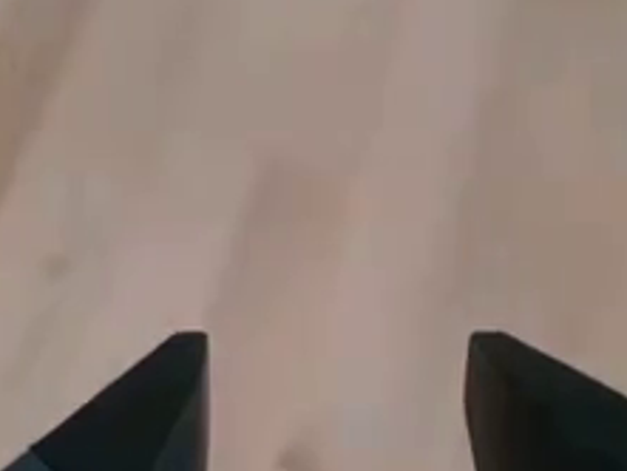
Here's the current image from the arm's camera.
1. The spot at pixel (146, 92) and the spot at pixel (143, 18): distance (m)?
0.038
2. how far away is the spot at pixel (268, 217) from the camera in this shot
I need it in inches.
15.9
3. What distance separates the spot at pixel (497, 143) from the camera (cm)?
44.8
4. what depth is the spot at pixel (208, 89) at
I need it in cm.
41.5
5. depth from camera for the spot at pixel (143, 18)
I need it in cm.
41.8
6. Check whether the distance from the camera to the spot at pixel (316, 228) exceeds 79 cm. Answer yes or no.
no
